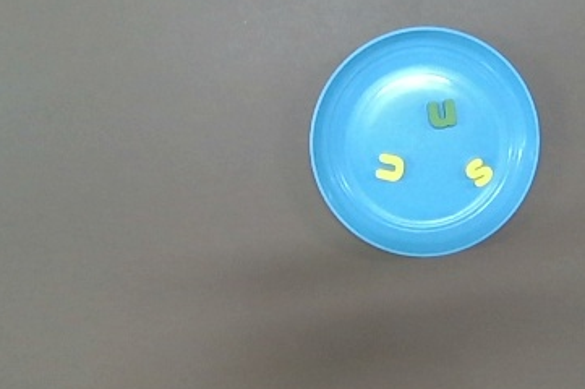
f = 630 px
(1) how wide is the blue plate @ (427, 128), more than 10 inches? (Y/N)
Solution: N
